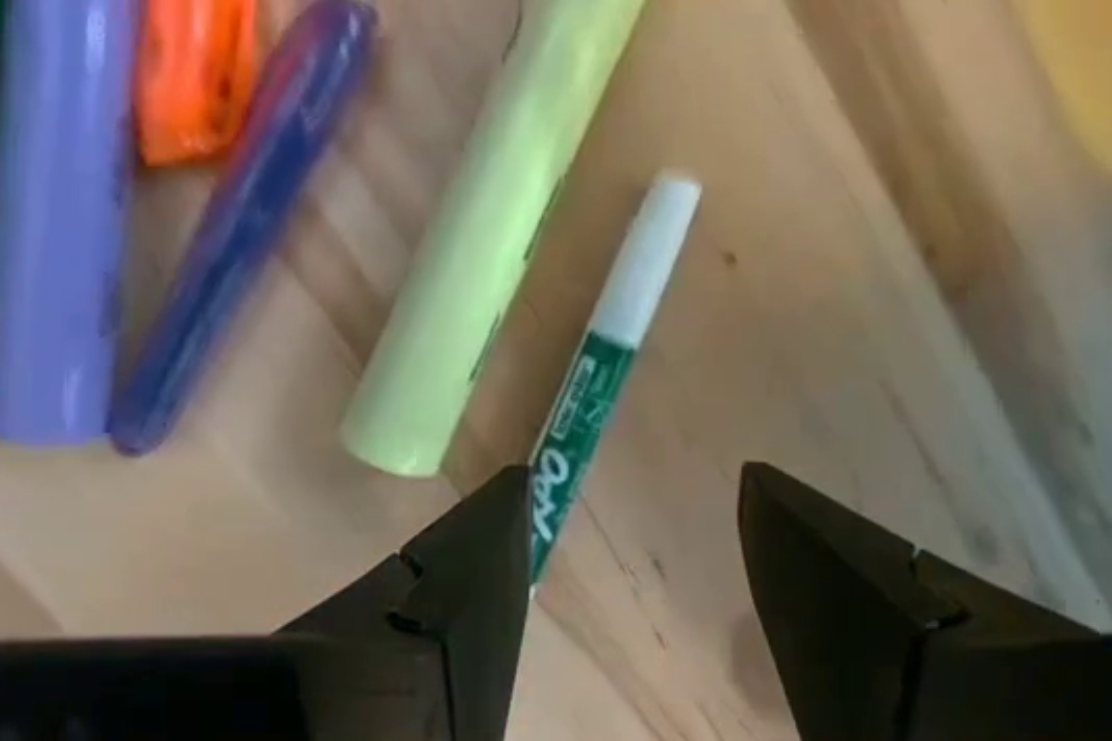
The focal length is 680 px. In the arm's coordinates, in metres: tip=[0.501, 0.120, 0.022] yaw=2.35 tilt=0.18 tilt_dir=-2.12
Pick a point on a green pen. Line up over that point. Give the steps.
Green pen: pixel (598, 406)
Spot straight below the gripper: (627, 452)
Offset right in the picture ≈ -0.006 m
Offset up in the picture ≈ 0.011 m
Picture right, in the arm's axes = (cos(yaw), sin(yaw)) = (cos(2.35), sin(2.35)) = (-0.703, 0.711)
Picture up, in the arm's axes = (-sin(yaw), cos(yaw)) = (-0.711, -0.703)
Move = offset right · picture right + offset up · picture up = -0.006 · (-0.703, 0.711) + 0.011 · (-0.711, -0.703) = (-0.004, -0.012) m
Target = tip + move = (0.501, 0.120) + (-0.004, -0.012) = (0.497, 0.108) m
Length of the move = √((-0.004)² + (-0.012)²) = 0.013 m
Lined up before moving (within 0.02 m)? 0.013 < 0.02, so yes
